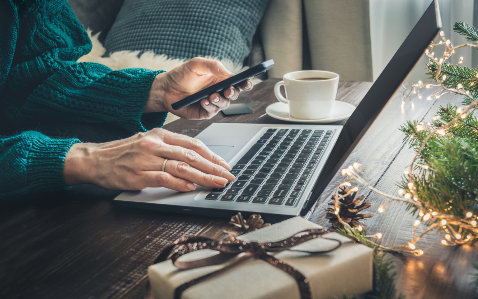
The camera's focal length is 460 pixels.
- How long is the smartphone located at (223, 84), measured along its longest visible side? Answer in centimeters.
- around 15.3 centimeters
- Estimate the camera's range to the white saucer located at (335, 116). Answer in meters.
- around 0.697 meters
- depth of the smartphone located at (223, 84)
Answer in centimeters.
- around 64.3 centimeters
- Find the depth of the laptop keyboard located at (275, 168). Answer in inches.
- around 20.8 inches
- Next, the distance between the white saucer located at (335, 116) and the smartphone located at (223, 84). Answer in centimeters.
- around 18.1 centimeters
